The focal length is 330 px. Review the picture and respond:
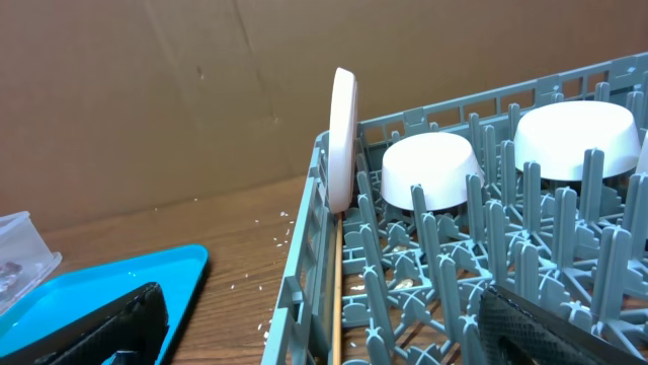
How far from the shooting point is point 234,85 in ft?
1.886

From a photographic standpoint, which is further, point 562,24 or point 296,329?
point 562,24

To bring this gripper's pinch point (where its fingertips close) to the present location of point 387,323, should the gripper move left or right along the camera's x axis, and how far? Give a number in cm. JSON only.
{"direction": "right", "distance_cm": 5.1}

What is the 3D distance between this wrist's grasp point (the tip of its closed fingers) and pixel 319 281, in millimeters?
198

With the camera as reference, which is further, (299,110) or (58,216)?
(58,216)

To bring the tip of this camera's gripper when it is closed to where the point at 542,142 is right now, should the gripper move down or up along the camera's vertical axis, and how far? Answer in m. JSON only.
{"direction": "up", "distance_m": 0.074}

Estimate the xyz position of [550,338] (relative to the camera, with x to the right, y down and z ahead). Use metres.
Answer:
(0.047, 0.032, 0.066)

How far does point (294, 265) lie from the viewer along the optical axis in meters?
0.242

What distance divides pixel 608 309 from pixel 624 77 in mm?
382

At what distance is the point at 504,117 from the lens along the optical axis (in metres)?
0.477

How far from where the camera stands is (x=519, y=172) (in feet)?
1.254

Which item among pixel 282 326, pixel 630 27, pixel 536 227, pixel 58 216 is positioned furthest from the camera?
pixel 58 216

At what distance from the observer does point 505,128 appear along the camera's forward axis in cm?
48.1

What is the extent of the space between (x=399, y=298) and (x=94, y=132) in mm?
655

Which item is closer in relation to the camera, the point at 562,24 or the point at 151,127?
the point at 562,24

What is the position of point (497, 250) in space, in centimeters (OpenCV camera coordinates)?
(14.9, 5.9, 27.5)

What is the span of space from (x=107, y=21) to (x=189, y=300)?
1.578 feet

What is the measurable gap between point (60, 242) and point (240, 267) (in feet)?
1.688

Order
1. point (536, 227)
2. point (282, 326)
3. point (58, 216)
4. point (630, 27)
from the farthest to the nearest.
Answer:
point (58, 216) → point (630, 27) → point (536, 227) → point (282, 326)

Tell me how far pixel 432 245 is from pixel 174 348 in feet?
0.921

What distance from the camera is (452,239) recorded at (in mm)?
352

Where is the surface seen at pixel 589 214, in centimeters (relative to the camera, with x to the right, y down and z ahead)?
(25.6, 3.2, 31.0)

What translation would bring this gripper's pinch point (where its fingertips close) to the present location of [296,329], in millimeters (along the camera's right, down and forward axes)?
(-16, 61, 117)

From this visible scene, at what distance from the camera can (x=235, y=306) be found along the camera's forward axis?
0.369 m

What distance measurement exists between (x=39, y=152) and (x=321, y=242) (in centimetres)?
69.2

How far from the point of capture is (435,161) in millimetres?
341

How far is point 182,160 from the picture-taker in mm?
654
